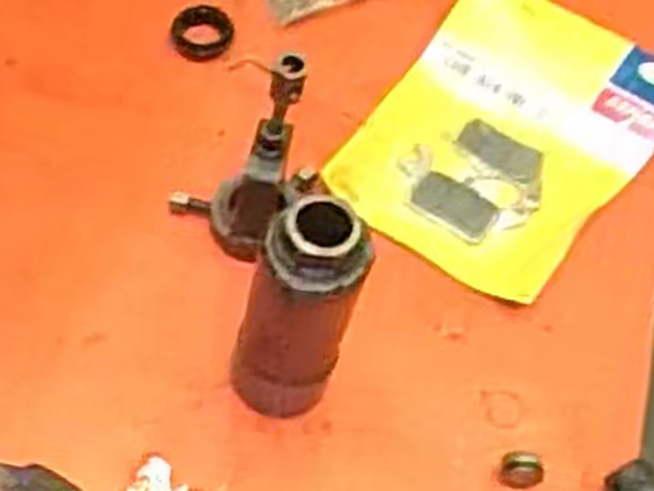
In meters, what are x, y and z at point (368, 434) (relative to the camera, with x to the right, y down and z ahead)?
(0.022, 0.105, 0.608)

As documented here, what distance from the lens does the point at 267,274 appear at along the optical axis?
1.648ft

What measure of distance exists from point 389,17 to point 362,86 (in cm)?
6.5

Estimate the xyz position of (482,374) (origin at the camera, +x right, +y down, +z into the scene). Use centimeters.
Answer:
(8.4, 7.4, 63.7)

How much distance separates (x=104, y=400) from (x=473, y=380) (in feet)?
0.682

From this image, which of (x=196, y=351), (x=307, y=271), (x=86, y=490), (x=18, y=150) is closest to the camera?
(x=307, y=271)

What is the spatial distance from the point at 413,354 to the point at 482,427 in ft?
0.180

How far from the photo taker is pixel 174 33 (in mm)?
755

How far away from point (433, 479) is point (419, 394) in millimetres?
49

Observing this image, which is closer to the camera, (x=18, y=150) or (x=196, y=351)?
(x=196, y=351)

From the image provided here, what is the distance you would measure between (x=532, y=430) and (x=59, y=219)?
0.992ft

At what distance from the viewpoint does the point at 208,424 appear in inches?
23.34

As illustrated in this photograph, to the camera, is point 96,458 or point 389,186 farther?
point 389,186

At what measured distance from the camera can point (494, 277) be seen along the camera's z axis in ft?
2.207

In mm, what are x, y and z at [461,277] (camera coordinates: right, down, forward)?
(76, 20, 672)

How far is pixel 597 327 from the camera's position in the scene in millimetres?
663

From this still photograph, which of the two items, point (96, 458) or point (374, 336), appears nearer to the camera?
point (96, 458)

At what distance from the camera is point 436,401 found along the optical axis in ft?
2.049

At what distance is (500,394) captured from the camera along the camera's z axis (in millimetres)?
633

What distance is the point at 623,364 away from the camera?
651mm

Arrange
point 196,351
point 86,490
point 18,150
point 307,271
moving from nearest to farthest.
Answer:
point 307,271 < point 86,490 < point 196,351 < point 18,150

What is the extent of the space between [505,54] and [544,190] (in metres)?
0.102

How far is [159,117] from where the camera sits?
0.713m
